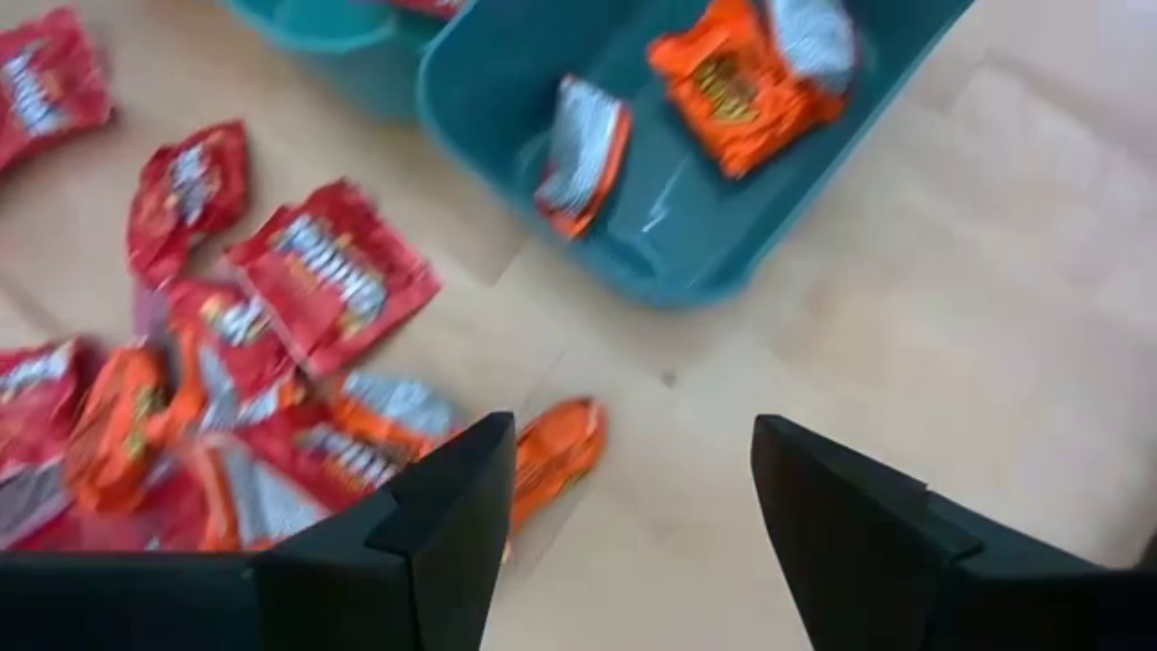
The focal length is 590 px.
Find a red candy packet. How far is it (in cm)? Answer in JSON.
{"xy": [190, 201], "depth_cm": 28.2}
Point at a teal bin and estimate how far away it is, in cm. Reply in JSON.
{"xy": [677, 243], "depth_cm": 26.7}
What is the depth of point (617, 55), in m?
0.288
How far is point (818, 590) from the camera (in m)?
0.083
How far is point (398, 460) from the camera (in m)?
0.241
